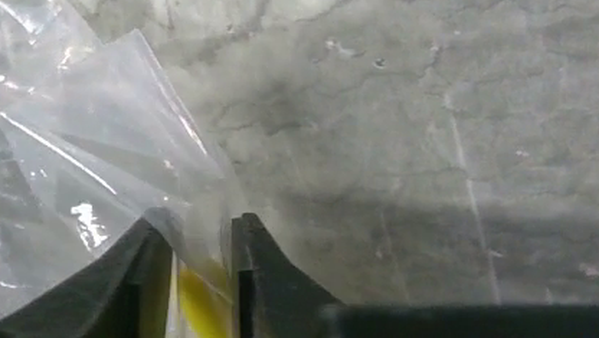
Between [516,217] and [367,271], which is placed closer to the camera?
[516,217]

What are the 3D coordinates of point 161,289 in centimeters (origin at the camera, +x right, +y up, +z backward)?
(-2.1, -1.8, -9.4)

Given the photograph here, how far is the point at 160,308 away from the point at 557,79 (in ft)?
0.249

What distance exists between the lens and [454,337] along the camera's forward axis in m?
0.035

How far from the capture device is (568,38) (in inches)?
4.18

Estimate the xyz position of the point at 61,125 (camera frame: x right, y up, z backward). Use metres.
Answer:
(-0.084, 0.015, -0.212)

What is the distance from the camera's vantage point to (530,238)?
13.0 centimetres

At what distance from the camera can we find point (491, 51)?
114mm

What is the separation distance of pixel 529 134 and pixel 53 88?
0.155 metres

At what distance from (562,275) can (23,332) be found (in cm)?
10.2

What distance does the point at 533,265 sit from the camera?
5.24 inches

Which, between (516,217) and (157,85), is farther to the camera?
(157,85)

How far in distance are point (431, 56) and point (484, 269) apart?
4.9 centimetres

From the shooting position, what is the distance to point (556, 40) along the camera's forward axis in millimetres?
107

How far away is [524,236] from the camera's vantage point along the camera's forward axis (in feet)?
0.429

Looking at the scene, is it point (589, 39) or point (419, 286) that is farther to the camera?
point (419, 286)

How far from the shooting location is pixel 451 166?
13.1 centimetres

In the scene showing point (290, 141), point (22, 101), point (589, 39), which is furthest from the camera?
point (22, 101)

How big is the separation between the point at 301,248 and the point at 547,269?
6.2 cm

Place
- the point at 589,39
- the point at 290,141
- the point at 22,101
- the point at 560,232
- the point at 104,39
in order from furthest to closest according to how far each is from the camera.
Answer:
the point at 22,101, the point at 104,39, the point at 290,141, the point at 560,232, the point at 589,39

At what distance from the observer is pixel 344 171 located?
0.485ft

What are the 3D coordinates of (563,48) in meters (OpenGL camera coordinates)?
(0.043, 0.020, -0.107)

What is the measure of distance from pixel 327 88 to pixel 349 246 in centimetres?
4.4
